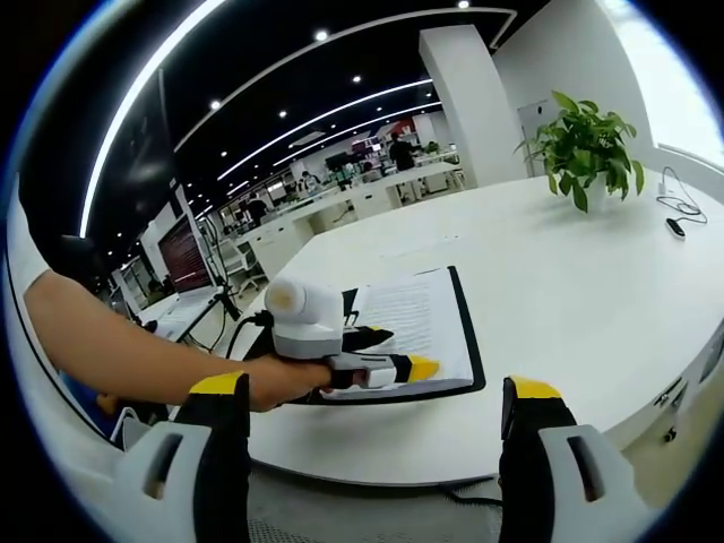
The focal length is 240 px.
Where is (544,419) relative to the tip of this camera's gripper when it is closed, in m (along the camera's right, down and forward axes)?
(0.086, 0.012, -0.043)

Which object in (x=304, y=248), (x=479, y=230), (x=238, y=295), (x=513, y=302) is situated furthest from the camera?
(x=238, y=295)

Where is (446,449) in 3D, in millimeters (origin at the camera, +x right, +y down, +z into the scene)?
(79, 182, 196)

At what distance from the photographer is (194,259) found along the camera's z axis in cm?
55.5

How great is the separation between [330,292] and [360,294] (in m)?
0.318

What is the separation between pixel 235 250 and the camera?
2963 millimetres

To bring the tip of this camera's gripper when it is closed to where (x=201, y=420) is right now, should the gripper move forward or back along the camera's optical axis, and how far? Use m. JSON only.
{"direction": "back", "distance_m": 0.046}

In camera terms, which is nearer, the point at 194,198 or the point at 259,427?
the point at 259,427

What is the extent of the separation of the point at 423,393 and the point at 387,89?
5.505m

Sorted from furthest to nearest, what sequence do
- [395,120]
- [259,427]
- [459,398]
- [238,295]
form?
[395,120]
[238,295]
[259,427]
[459,398]

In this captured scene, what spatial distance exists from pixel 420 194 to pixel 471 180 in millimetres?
2151

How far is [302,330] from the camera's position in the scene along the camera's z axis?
20.2 cm

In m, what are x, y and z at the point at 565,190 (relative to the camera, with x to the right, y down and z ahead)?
(0.569, -0.255, 0.495)

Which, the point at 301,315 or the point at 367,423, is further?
the point at 367,423

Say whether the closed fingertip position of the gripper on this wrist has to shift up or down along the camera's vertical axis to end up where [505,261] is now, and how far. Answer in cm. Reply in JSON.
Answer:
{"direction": "up", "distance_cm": 9.5}

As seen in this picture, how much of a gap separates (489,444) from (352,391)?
19.0cm

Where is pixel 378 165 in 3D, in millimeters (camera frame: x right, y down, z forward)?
(155, -2405, 4750)

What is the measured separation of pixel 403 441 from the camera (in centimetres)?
22.3

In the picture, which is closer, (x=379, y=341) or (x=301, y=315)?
(x=301, y=315)

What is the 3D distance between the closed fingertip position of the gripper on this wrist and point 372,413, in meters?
0.186

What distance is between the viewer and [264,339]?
52.8cm

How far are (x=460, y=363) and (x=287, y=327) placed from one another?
21.5 cm

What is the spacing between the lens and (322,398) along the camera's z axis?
0.318 metres

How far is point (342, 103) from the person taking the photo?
4112 mm

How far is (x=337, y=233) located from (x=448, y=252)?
0.712 metres

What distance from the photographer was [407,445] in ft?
0.712

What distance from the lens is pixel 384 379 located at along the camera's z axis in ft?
0.738
